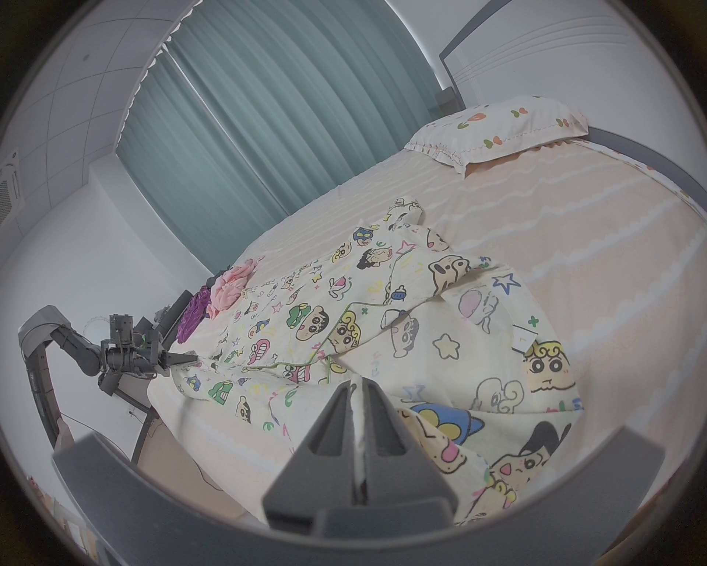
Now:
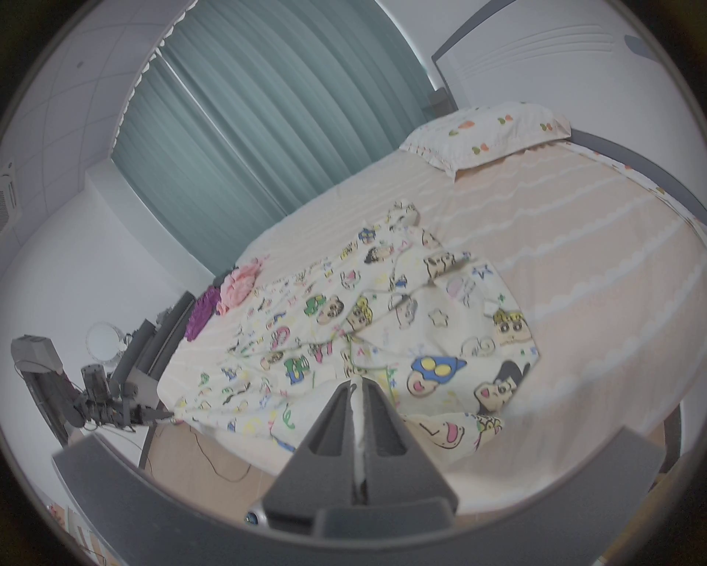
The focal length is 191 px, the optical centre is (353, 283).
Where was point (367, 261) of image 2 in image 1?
[360, 265]
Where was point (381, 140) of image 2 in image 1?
[387, 142]
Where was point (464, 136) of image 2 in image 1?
[475, 128]
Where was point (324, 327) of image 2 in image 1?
[303, 345]
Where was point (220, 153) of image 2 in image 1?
[223, 152]
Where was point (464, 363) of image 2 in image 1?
[480, 424]
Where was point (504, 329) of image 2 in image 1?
[537, 369]
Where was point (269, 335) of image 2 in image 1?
[249, 347]
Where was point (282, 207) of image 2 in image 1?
[284, 208]
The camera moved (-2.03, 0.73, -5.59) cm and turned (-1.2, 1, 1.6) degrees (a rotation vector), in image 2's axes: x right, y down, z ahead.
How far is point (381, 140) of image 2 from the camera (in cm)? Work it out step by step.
In image 1: (387, 142)
Lens distortion: too large to triangulate
Estimated depth ≈ 127.1 cm
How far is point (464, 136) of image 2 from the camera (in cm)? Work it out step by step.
In image 1: (475, 128)
Lens distortion: too large to triangulate
Estimated depth ≈ 35.9 cm
